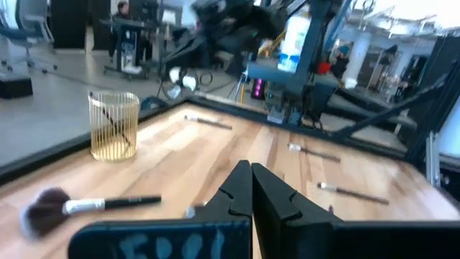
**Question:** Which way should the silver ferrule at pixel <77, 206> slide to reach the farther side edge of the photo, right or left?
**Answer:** Right

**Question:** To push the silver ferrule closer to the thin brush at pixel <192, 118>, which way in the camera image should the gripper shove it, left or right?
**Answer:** Right

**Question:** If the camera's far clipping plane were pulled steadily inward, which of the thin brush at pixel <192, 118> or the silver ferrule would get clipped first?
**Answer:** The thin brush

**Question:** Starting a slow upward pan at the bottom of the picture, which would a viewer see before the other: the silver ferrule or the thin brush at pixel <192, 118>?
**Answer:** The silver ferrule

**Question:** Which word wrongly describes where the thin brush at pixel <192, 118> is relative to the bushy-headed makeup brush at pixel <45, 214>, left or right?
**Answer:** Left

